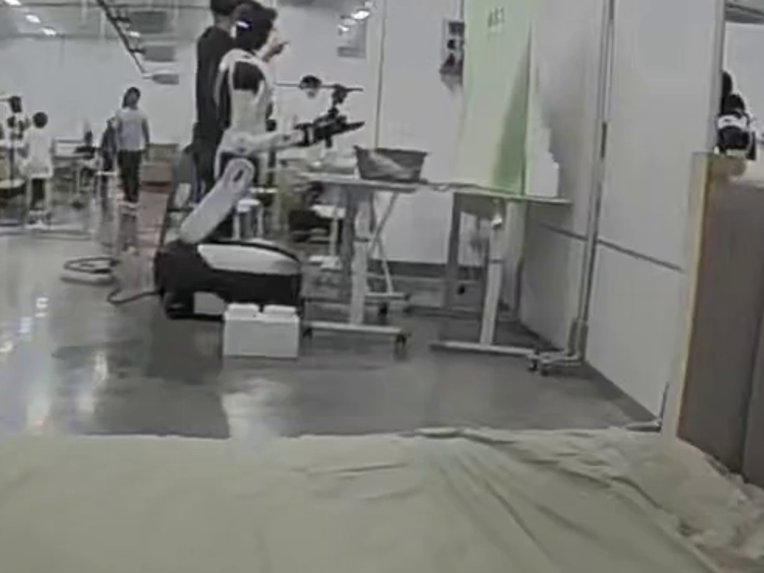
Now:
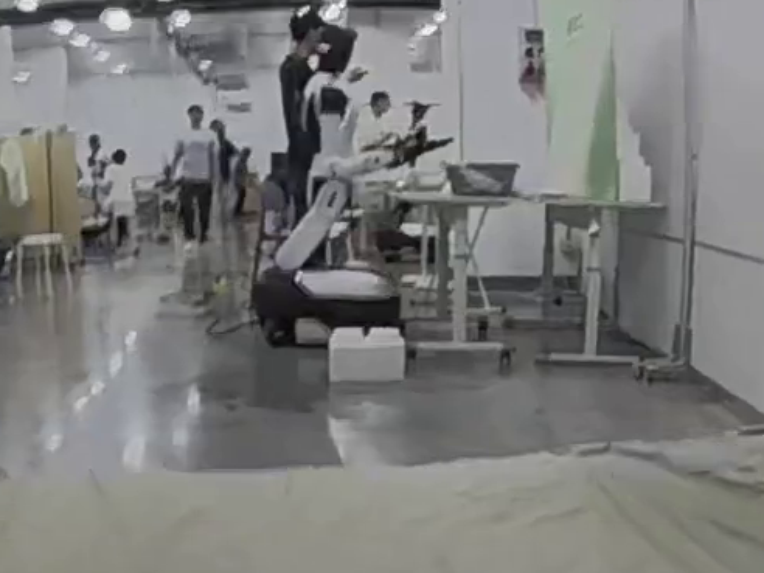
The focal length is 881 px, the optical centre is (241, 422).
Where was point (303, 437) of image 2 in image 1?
[193, 408]
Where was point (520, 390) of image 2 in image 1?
[415, 375]
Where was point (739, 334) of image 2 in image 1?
[633, 333]
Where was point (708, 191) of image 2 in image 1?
[613, 190]
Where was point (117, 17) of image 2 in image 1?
out of view
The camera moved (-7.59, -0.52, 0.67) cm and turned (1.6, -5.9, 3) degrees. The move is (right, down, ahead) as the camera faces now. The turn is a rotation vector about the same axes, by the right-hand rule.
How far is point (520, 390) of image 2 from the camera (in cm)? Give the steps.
Same point in image 1: (415, 375)
Lens distortion: too large to triangulate
Estimated depth ≈ 331.3 cm
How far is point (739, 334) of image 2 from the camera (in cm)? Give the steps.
Same point in image 1: (633, 333)
Lens distortion: too large to triangulate
Estimated depth ≈ 278.3 cm
